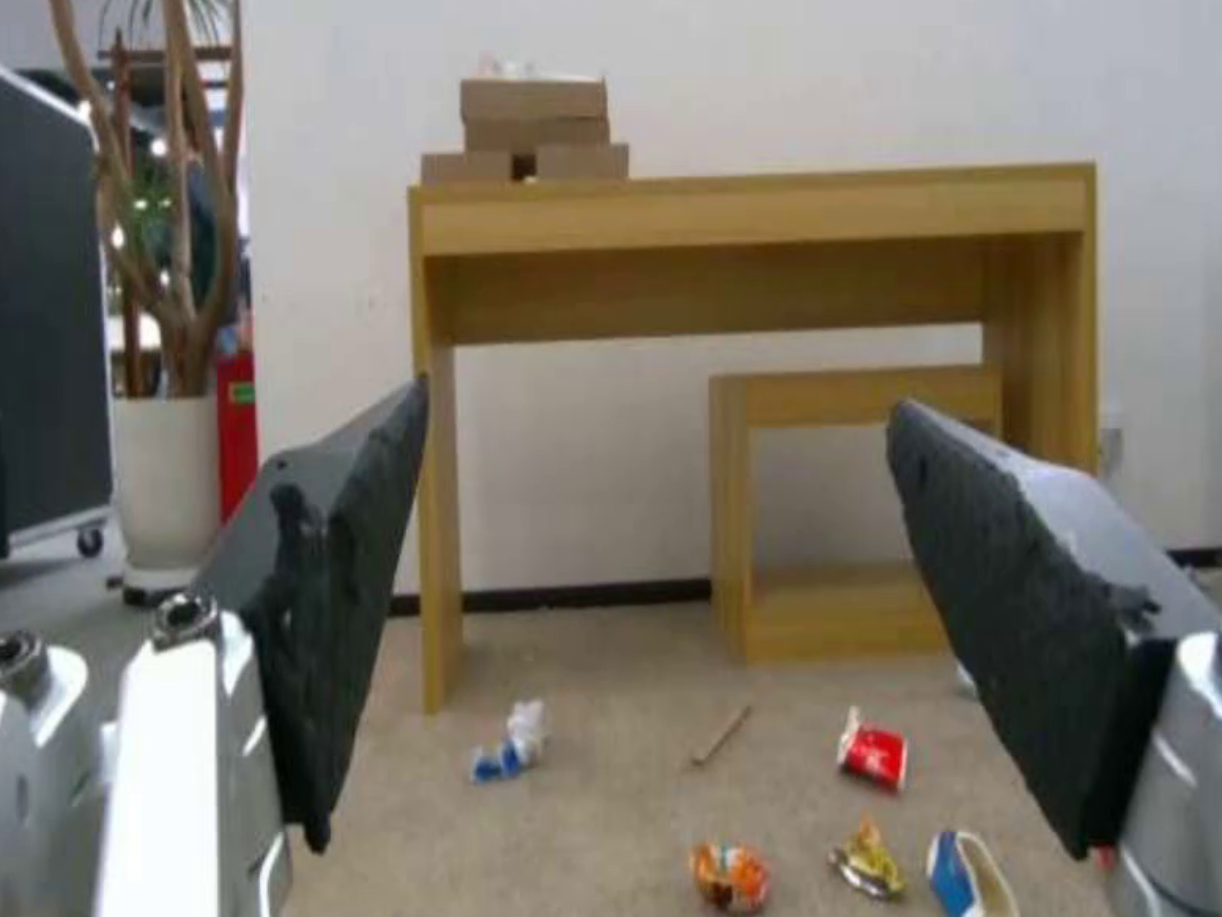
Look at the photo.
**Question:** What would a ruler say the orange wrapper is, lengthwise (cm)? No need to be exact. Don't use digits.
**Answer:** nine centimetres

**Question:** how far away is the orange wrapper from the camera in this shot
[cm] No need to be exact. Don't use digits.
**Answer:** ninety centimetres

